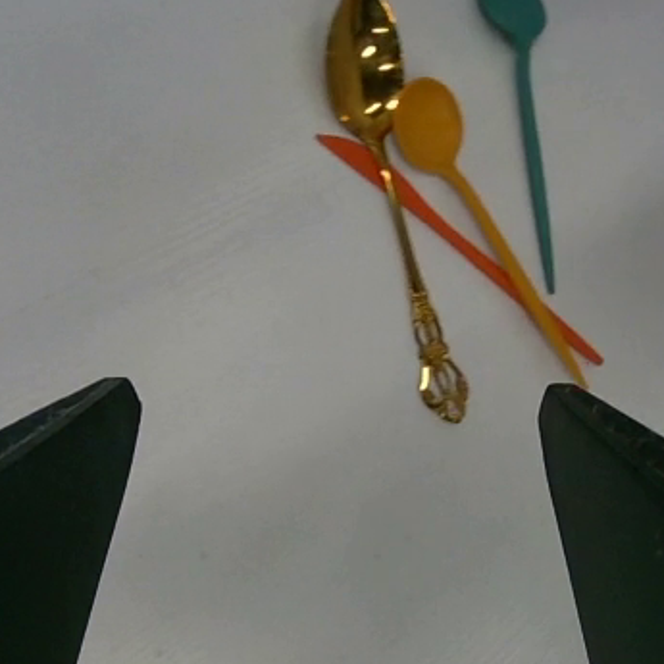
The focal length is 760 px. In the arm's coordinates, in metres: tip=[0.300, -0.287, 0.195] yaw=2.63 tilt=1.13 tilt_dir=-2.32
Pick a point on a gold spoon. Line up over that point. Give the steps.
Gold spoon: pixel (362, 45)
Where the gripper would land: (161, 427)
Error right in the picture: about 0.069 m
Error up in the picture: about 0.166 m
Picture right, in the arm's axes = (cos(yaw), sin(yaw)) = (cos(2.63), sin(2.63)) = (-0.872, 0.490)
Picture up, in the arm's axes = (-sin(yaw), cos(yaw)) = (-0.490, -0.872)
Move = error right * picture right + error up * picture up = 0.069 * (-0.872, 0.490) + 0.166 * (-0.490, -0.872) = (-0.142, -0.111) m
Target = tip + move = (0.300, -0.287) + (-0.142, -0.111) = (0.158, -0.398) m
Distance to move = sqrt((-0.142)^2 + (-0.111)^2) = 0.180 m
Already lined up (within 0.02 m)? 0.180 >= 0.02, so no
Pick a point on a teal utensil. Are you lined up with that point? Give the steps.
Teal utensil: pixel (512, 6)
Where the gripper would land: (161, 427)
Error right in the picture: about 0.163 m
Error up in the picture: about 0.221 m
Picture right, in the arm's axes = (cos(yaw), sin(yaw)) = (cos(2.63), sin(2.63)) = (-0.872, 0.490)
Picture up, in the arm's axes = (-sin(yaw), cos(yaw)) = (-0.490, -0.872)
Move = error right * picture right + error up * picture up = 0.163 * (-0.872, 0.490) + 0.221 * (-0.490, -0.872) = (-0.250, -0.113) m
Target = tip + move = (0.300, -0.287) + (-0.250, -0.113) = (0.050, -0.400) m
Distance to move = sqrt((-0.250)^2 + (-0.113)^2) = 0.274 m
Lined up (within 0.02 m)? 0.274 >= 0.02, so no
